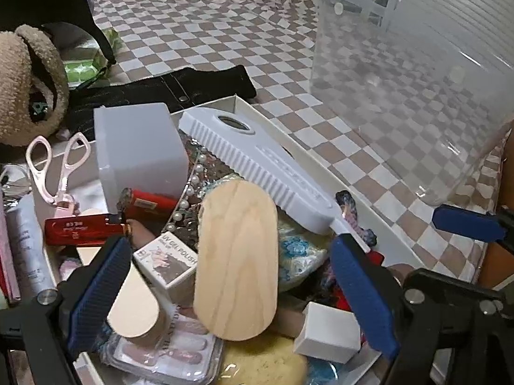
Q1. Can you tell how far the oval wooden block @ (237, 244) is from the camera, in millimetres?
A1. Somewhere near 154 millimetres.

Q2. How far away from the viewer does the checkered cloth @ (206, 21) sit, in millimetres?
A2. 671 millimetres from the camera.

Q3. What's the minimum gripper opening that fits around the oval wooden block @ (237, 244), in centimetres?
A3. Just about 4.4 centimetres.

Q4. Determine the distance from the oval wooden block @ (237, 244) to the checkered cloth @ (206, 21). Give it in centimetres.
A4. I'd say 66.0 centimetres.

